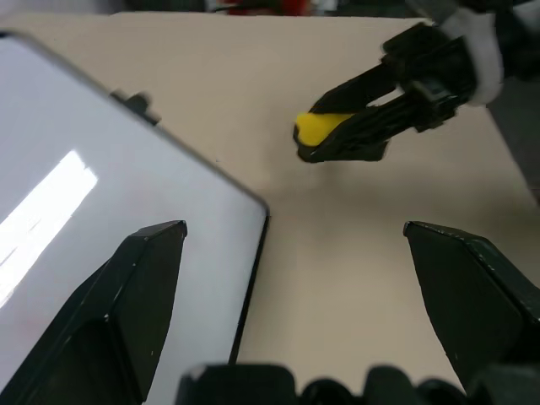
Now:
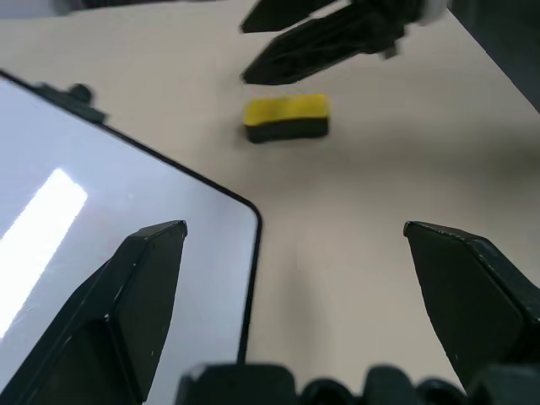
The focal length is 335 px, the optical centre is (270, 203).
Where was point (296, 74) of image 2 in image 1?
moved
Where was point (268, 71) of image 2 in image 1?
moved
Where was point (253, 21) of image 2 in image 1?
moved
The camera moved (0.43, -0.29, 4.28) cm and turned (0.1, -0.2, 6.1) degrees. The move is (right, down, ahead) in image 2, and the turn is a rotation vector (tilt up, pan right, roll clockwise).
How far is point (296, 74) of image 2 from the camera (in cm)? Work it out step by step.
In image 1: it moved, so can't triangulate
Estimated depth ≈ 19.7 cm
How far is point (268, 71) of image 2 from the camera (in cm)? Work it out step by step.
In image 1: it moved, so can't triangulate
Estimated depth ≈ 19.6 cm
